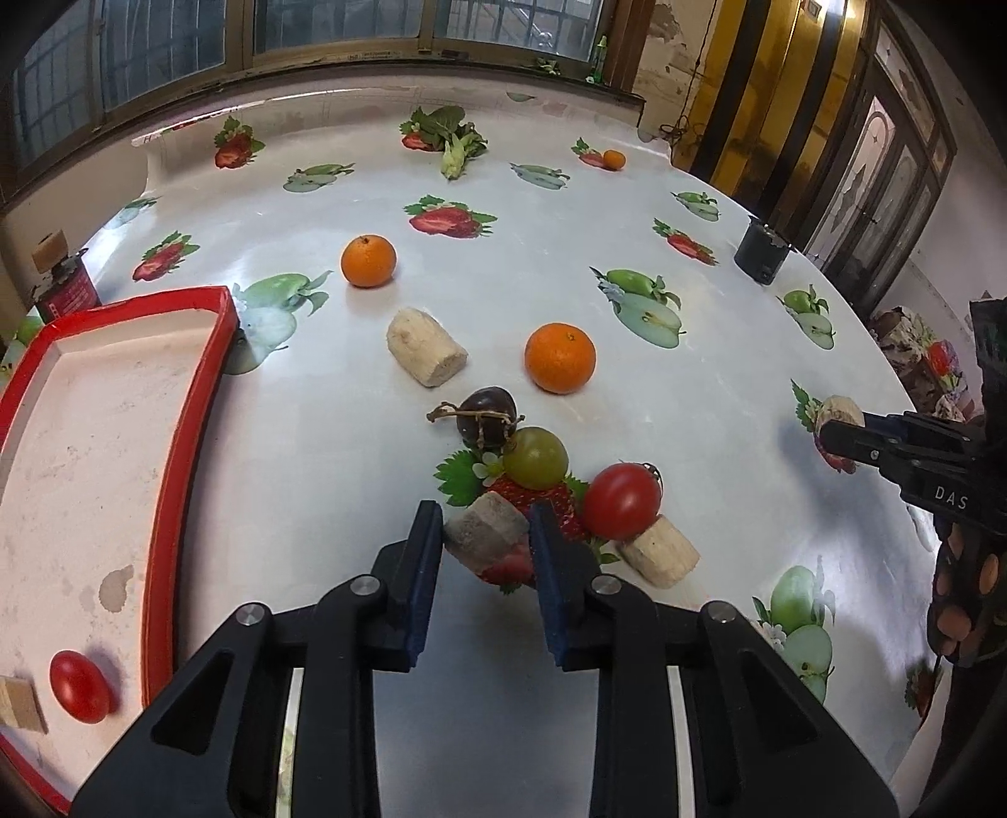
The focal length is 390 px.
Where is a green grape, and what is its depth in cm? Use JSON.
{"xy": [535, 457], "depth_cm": 15.3}
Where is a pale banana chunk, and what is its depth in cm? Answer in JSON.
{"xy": [488, 528], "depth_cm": 10.9}
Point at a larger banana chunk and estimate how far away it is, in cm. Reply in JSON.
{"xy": [427, 347], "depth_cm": 17.6}
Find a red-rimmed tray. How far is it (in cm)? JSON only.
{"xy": [188, 402], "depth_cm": 13.3}
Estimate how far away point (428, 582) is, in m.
0.091
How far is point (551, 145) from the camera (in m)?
0.500
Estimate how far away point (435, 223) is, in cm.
29.5
